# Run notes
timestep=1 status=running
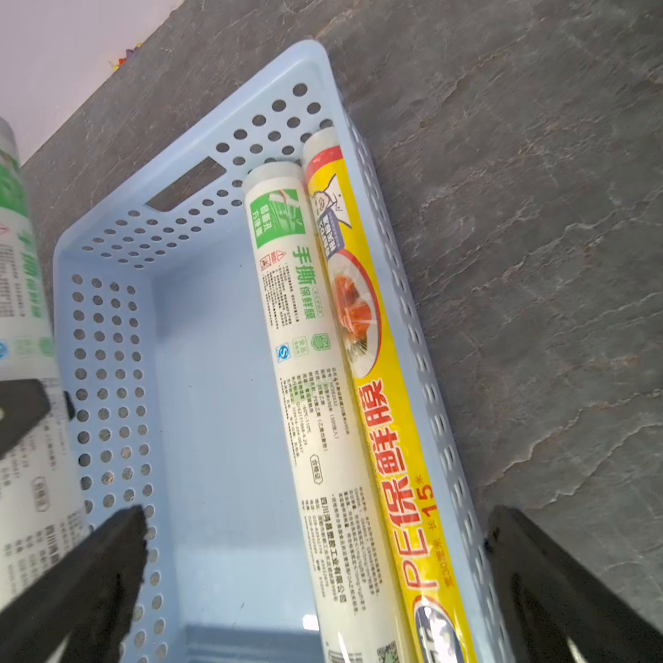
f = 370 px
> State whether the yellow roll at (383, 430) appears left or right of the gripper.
right
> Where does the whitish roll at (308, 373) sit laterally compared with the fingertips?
0.3cm left
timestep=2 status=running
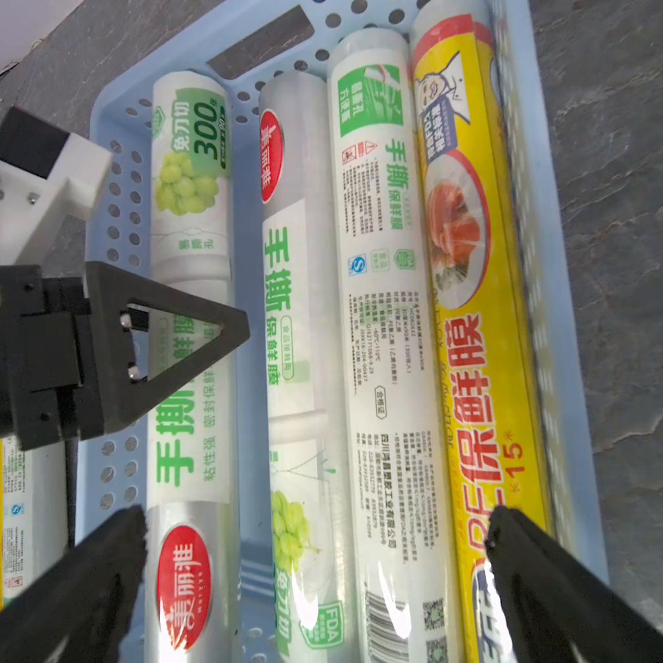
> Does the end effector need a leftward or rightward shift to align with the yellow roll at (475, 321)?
right
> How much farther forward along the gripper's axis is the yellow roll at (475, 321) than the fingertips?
roughly 8.1cm
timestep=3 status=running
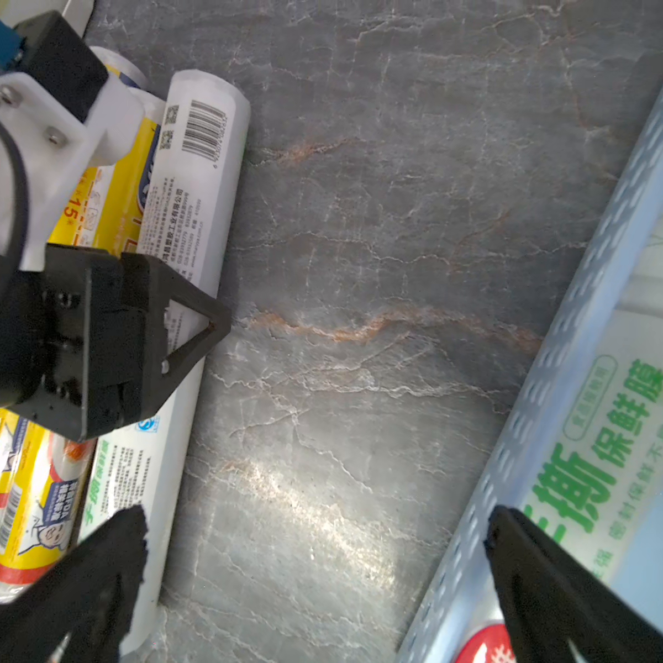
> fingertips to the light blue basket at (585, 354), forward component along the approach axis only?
roughly 3.0cm
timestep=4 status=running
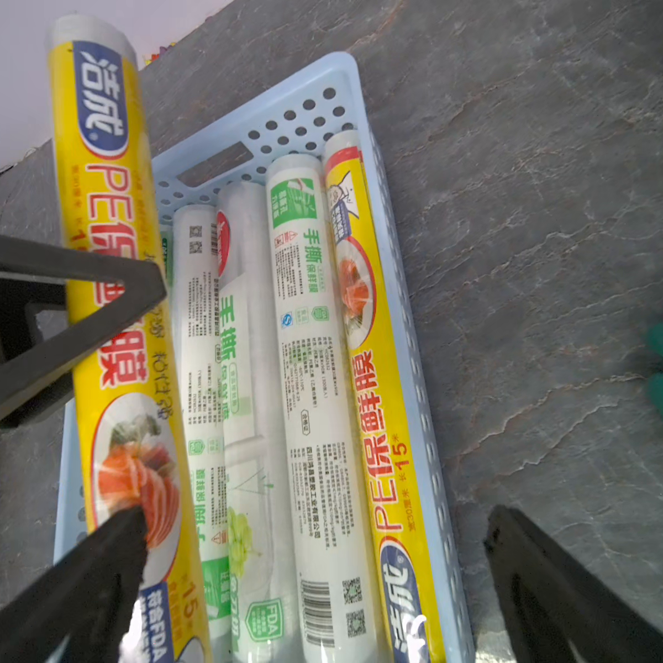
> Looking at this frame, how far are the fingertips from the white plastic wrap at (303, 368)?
roughly 13.5cm
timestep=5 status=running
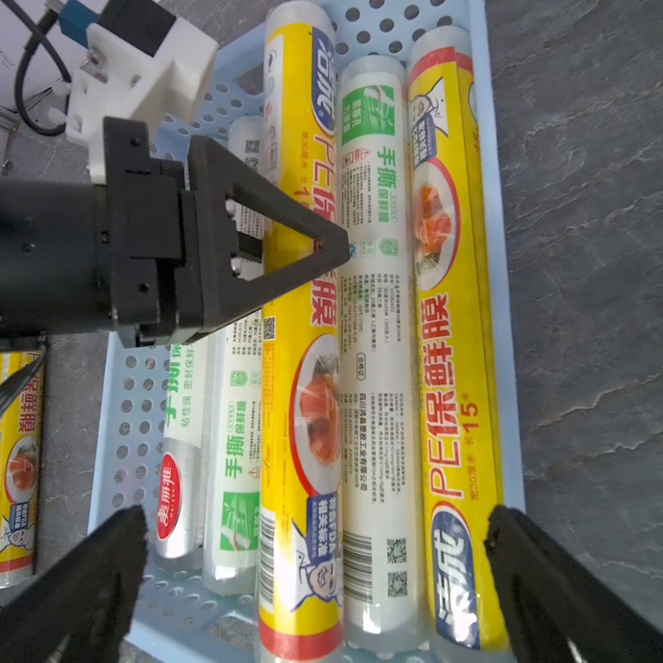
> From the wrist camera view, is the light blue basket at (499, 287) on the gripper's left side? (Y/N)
N
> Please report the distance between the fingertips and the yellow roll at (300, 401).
roughly 8.0cm
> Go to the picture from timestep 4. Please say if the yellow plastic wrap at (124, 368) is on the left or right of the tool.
left
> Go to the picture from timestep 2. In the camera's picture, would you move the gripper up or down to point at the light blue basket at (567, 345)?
up
